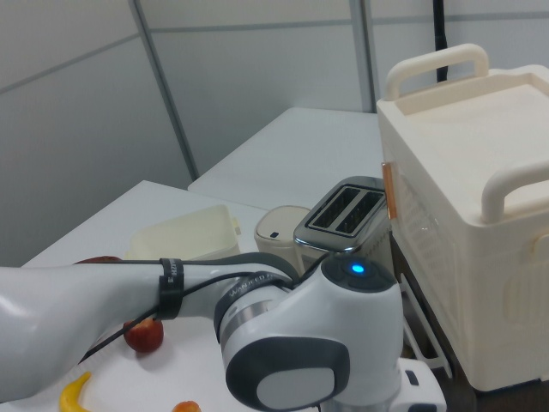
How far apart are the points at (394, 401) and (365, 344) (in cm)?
9.2
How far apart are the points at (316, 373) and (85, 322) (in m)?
0.205
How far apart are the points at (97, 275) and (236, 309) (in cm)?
13.4
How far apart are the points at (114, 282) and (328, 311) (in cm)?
20.3
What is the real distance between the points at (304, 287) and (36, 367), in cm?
23.2
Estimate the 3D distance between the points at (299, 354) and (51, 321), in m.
0.206
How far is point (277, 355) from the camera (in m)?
0.450
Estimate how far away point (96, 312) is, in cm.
46.5
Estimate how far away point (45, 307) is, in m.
0.413
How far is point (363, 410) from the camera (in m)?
0.503
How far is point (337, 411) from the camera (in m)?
0.516
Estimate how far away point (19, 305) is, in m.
0.404
